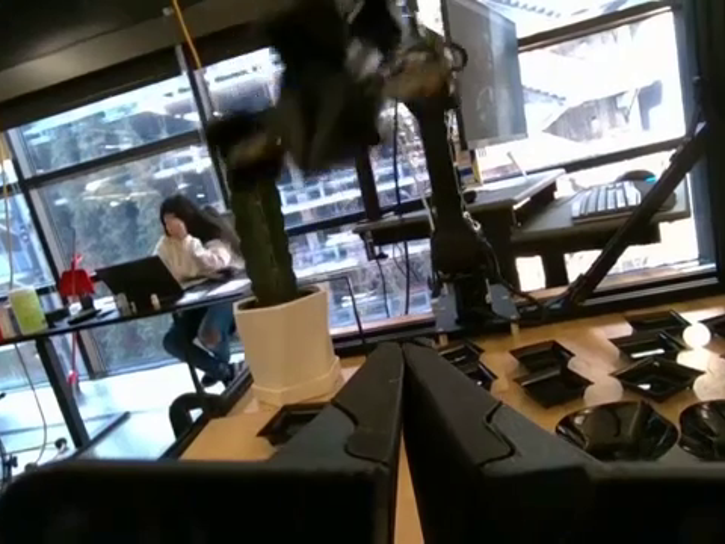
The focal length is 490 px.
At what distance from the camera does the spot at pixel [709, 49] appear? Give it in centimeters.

63.1 centimeters

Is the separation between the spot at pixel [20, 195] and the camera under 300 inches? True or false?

True

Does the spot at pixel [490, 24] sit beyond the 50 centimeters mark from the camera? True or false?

True

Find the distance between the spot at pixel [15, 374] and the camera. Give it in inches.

123.2 inches

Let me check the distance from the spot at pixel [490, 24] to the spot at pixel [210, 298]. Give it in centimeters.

135.0 centimeters

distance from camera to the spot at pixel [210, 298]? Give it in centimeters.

191.1 centimeters

